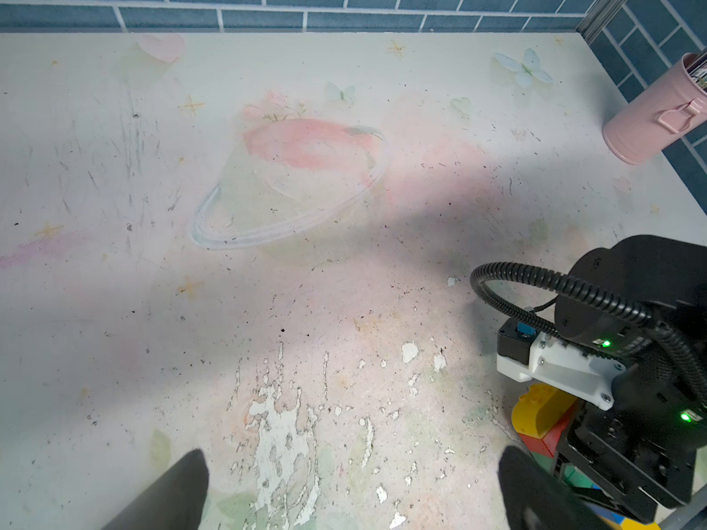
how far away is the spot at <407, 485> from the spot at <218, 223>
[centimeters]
From the spot at <218, 223> to the spot at <407, 485> it is 30.7 cm.
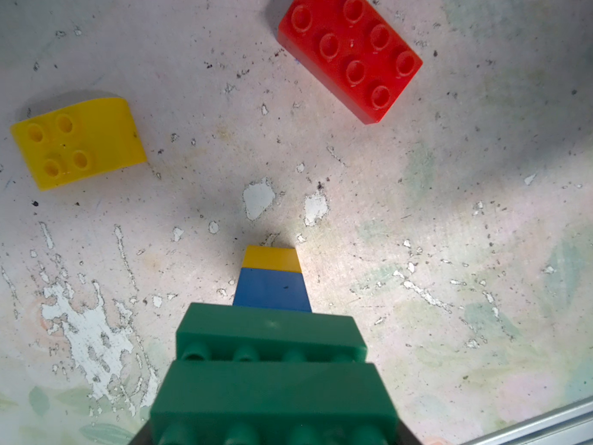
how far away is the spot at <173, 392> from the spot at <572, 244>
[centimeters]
From the spot at <572, 244> to the spot at <173, 392> it is 24.8 cm.
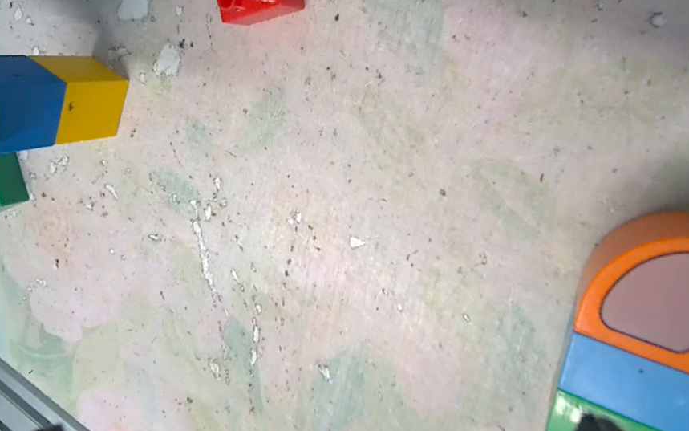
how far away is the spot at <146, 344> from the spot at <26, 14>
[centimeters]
From the spot at <26, 14> to the spot at <146, 344> it is 19.6 cm.
